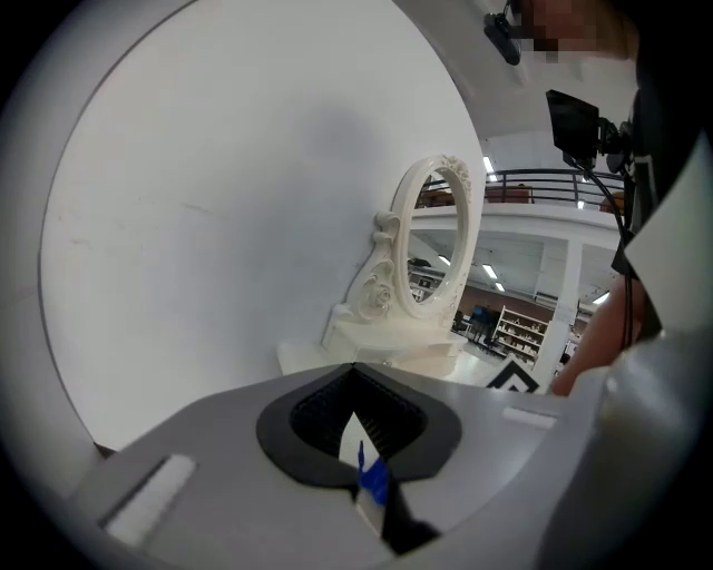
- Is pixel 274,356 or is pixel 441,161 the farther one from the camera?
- Pixel 441,161.
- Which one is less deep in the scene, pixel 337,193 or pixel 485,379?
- Pixel 337,193.
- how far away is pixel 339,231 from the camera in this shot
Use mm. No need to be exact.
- 422 mm.
